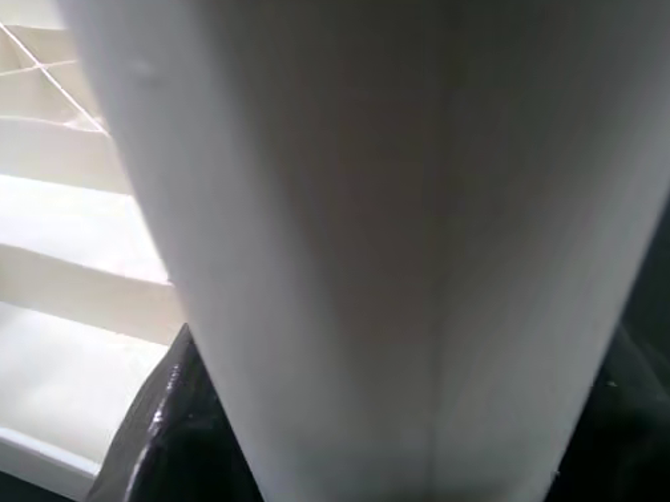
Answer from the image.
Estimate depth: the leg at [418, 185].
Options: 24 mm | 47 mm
47 mm
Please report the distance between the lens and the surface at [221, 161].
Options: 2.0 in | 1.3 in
2.0 in
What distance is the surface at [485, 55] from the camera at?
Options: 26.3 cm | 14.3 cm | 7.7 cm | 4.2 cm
4.2 cm
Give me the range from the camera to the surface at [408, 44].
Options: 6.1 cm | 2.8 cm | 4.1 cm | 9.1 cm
4.1 cm
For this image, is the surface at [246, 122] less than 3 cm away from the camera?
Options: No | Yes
No
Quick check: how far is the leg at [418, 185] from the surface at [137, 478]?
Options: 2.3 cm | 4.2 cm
4.2 cm
